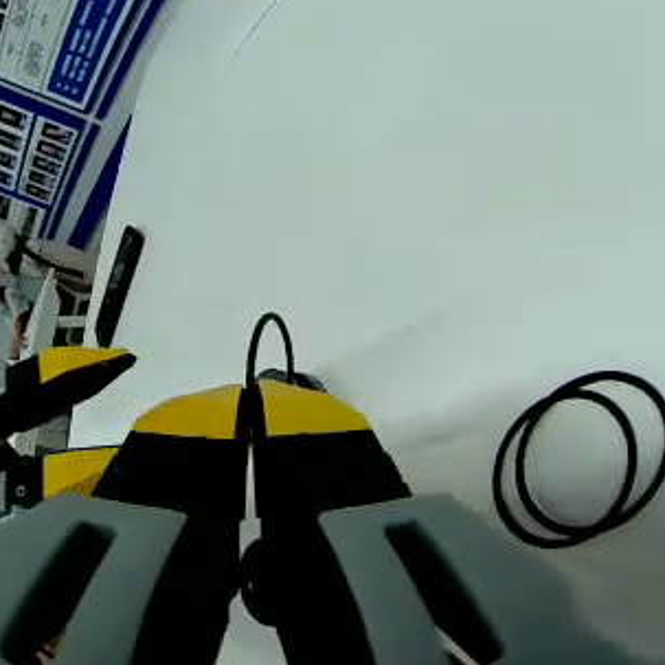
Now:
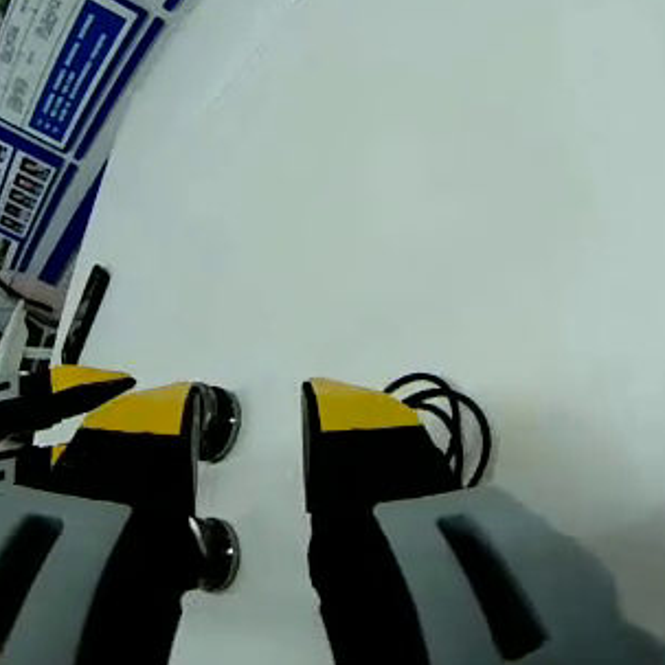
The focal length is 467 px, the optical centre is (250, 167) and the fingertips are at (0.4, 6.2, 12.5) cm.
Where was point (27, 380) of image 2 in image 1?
[14, 372]
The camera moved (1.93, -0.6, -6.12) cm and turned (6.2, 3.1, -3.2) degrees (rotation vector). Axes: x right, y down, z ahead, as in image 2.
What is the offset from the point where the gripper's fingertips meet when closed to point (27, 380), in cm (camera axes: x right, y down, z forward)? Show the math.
In image 1: (14, 372)
Lens distortion: too large to triangulate
Depth by eye ≈ 22.7 cm
Right of the camera ≈ -12.9 cm
Down from the camera ≈ 12.3 cm
From the fingertips = (right, down, depth) - fingertips = (-12.9, 12.3, 22.7) - (0.4, 6.2, 12.5) = (-13.3, 6.1, 10.2) cm
Is that point where the fingertips would close? no
